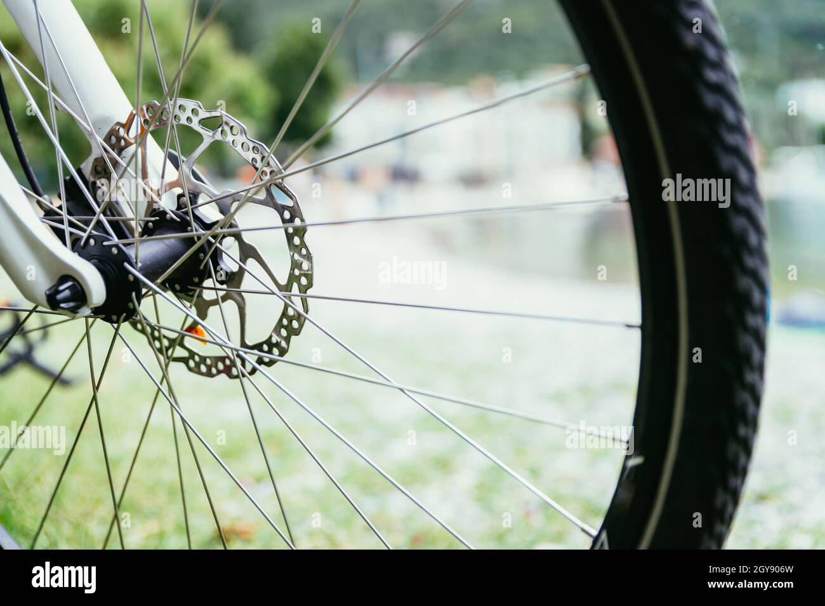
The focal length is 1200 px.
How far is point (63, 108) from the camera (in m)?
0.68
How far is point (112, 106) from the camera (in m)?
0.68
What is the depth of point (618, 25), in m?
0.52
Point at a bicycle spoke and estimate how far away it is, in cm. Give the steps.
Pixel: (391, 219)
Edges: (110, 243), (626, 198)
Apparent size = sqrt((626 - 110)**2 + (243 - 198)**2) = 518 px
Real size ~ 25.8 cm
Distance = focal length * real size / apparent size = 1200 * 25.8 / 518 = 59.8 cm
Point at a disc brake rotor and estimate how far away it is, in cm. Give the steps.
Pixel: (223, 205)
Edges: (167, 104), (268, 364)
Apparent size = sqrt((268 - 167)**2 + (364 - 104)**2) = 279 px
Real size ~ 15.7 cm
Distance = focal length * real size / apparent size = 1200 * 15.7 / 279 = 67.5 cm
